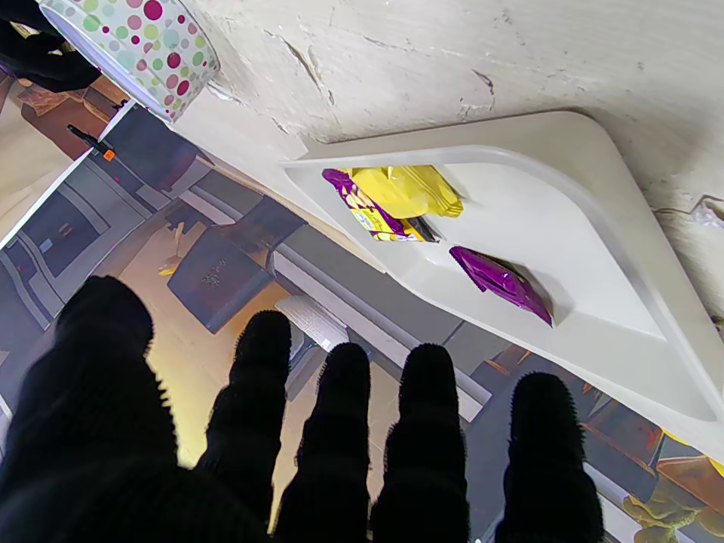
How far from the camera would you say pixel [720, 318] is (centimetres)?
About 23.0 cm.

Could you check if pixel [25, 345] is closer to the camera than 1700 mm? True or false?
True.

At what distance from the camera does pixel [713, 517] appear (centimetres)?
About 42.0 cm.

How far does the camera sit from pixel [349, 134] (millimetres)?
About 337 mm.

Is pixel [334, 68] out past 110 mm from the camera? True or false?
True.

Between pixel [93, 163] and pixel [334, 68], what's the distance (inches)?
About 39.5 in.

